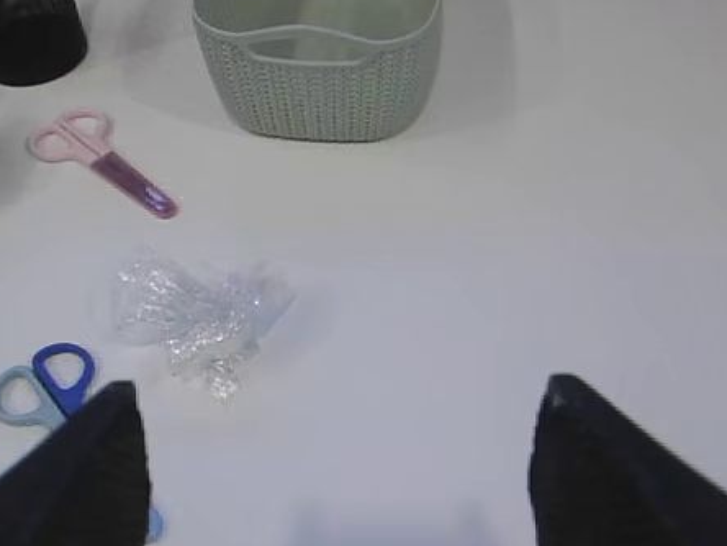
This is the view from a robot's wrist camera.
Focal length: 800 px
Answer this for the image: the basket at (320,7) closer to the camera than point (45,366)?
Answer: no
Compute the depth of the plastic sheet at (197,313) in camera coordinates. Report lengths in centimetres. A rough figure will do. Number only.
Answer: 45
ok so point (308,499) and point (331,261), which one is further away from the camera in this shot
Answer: point (331,261)
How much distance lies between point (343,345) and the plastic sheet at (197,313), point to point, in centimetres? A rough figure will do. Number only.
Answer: 8
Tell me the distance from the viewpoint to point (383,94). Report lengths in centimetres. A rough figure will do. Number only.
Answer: 48
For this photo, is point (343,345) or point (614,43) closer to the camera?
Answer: point (343,345)
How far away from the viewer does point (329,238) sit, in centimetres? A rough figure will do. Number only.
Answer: 48
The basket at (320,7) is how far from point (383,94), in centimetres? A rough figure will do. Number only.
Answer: 18
